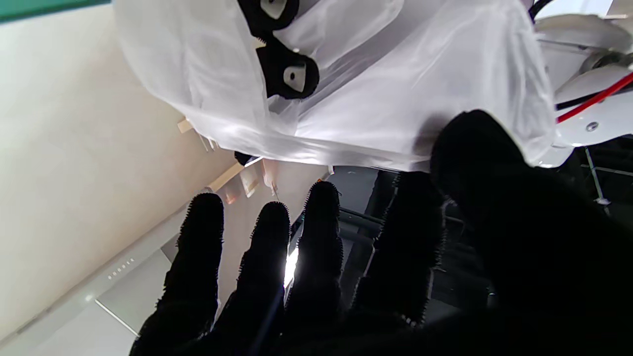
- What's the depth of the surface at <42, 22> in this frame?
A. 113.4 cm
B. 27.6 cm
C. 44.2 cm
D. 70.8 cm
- C. 44.2 cm
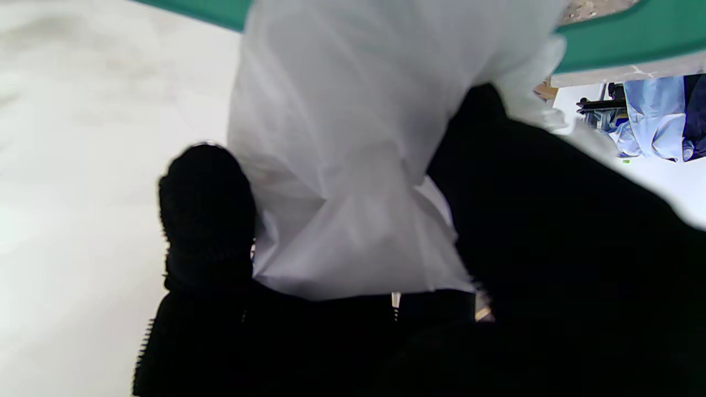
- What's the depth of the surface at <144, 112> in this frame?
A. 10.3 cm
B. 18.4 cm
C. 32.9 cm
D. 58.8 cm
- C. 32.9 cm
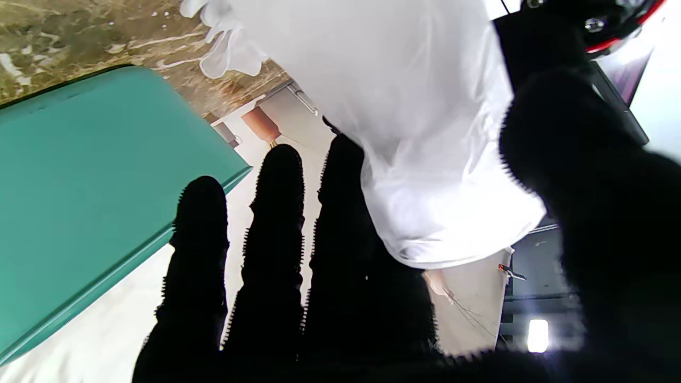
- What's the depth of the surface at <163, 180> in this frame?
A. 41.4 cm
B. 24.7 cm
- B. 24.7 cm
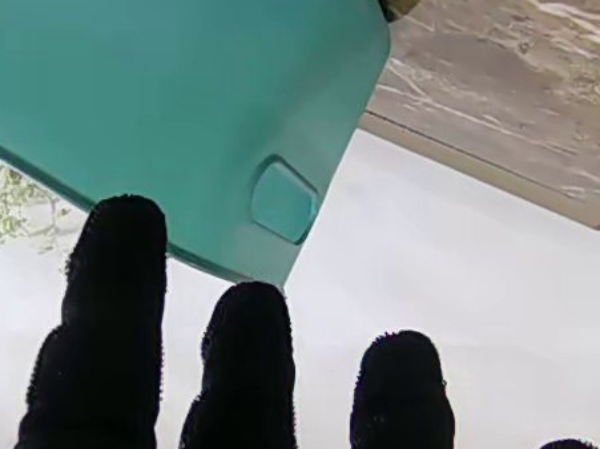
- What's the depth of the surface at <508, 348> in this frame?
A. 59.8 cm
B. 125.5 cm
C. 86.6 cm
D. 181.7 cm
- A. 59.8 cm
